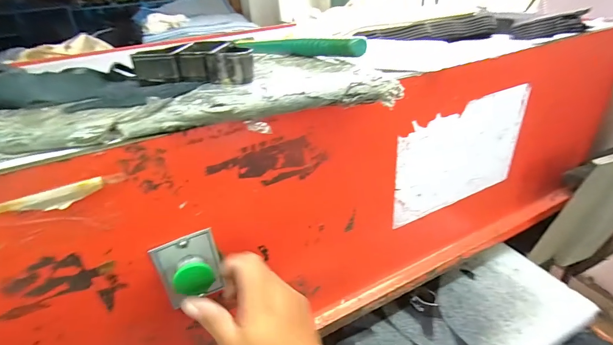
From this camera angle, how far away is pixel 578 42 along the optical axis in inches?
20.24

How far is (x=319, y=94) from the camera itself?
0.965 ft

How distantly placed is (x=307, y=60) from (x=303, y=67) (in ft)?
0.125

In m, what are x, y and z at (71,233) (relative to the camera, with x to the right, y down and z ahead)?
(-0.203, 0.053, 0.287)

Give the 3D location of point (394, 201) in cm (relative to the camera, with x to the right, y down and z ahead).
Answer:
(12.4, 4.1, 46.9)

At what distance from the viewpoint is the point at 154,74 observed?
36.2cm

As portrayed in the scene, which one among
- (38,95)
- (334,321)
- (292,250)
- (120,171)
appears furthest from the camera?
(334,321)

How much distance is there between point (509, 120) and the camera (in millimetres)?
506

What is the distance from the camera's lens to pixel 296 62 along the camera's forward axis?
42.4 centimetres

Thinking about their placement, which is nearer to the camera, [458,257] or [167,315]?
[167,315]

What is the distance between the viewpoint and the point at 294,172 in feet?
1.198

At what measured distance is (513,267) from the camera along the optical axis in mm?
632

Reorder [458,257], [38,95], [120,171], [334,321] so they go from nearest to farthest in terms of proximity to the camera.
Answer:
[120,171]
[38,95]
[334,321]
[458,257]

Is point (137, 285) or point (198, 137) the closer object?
point (198, 137)

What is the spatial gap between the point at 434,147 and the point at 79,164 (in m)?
0.403

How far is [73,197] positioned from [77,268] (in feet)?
0.240

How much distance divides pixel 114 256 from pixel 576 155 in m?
0.812

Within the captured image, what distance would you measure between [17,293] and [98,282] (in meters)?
0.061

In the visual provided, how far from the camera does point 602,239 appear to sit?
0.709m

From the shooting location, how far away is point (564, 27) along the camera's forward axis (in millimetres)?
493

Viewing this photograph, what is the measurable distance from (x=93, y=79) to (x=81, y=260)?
0.663ft

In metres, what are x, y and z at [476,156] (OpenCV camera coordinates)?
(0.261, -0.025, 0.511)

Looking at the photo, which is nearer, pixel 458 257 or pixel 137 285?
pixel 137 285
